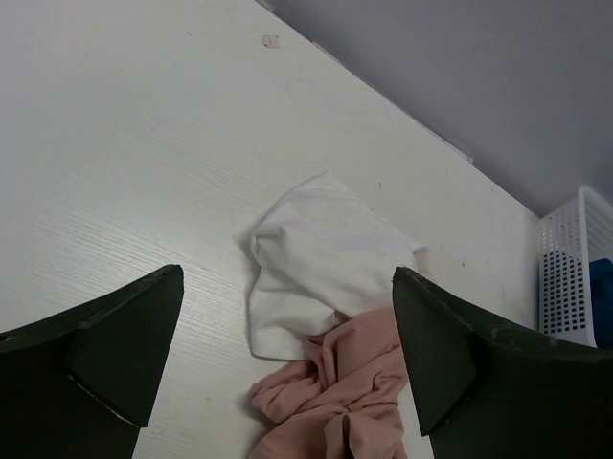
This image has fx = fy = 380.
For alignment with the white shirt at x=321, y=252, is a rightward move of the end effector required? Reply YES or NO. YES
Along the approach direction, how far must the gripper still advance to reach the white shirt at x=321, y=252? around 14.9 cm
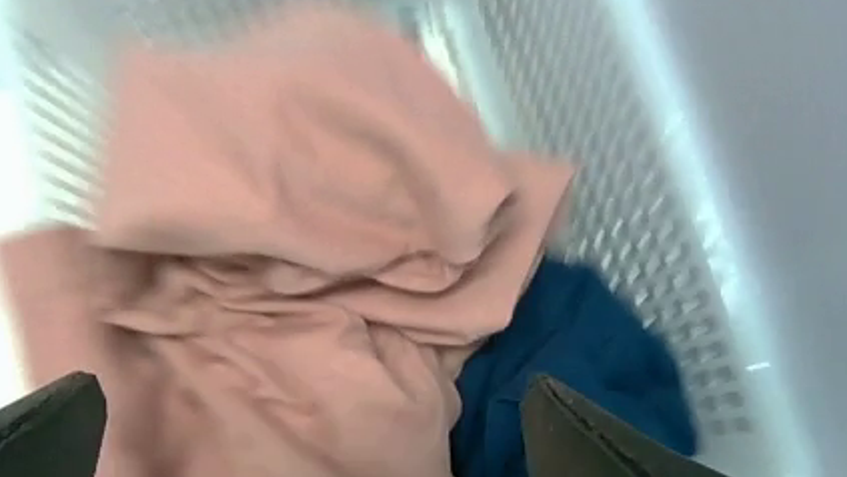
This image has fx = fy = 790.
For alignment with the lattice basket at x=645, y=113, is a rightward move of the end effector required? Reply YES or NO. YES
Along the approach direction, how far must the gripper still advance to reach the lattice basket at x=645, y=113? around 18.8 cm
